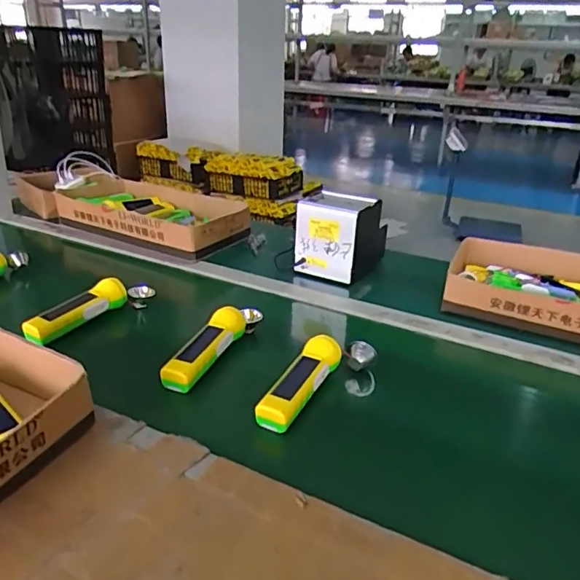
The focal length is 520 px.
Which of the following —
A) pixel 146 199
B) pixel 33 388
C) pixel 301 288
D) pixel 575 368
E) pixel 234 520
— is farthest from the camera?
pixel 146 199

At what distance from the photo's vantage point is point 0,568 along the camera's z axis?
446 mm

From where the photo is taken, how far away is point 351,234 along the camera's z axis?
3.124 ft

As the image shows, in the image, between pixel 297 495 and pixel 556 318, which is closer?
pixel 297 495

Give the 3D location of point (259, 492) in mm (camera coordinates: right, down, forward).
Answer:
(-31, 205, 527)

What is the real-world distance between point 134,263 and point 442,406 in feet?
2.22

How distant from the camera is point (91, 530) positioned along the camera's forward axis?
0.48 metres

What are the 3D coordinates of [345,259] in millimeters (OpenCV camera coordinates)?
(104, -58, 974)

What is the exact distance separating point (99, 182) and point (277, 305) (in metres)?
0.62

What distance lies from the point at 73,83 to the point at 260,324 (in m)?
1.94

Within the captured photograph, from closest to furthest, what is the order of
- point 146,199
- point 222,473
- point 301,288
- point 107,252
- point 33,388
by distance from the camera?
point 222,473 < point 33,388 < point 301,288 < point 107,252 < point 146,199

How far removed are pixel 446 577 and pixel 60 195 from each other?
3.490 feet

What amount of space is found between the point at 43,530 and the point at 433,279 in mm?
719

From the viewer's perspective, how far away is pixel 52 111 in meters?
1.69

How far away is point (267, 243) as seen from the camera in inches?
46.39

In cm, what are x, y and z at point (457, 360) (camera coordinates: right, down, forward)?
(26.7, 11.2, 83.3)

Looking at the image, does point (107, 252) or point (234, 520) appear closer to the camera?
point (234, 520)

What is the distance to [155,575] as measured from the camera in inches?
17.29

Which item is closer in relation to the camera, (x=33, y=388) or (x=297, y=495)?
(x=297, y=495)

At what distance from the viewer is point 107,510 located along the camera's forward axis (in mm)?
503

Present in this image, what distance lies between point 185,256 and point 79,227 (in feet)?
0.94

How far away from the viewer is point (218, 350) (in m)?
0.72

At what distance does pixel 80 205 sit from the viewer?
3.678 feet
